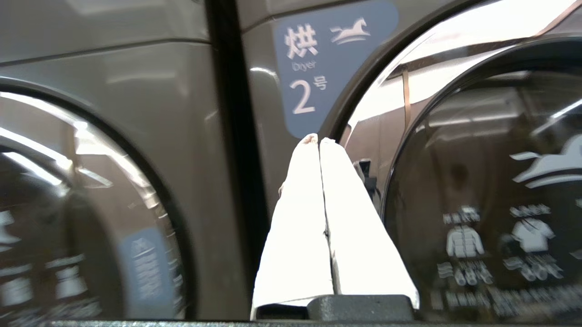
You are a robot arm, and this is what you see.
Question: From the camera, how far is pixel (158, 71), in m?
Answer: about 0.361 m

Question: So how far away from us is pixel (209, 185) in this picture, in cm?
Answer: about 38.3 cm

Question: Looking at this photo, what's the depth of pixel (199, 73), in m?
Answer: about 0.369 m

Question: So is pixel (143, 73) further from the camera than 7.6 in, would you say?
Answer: yes

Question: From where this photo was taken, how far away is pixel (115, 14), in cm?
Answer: about 35.2 cm

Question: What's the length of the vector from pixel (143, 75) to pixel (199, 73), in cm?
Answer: about 6.6 cm

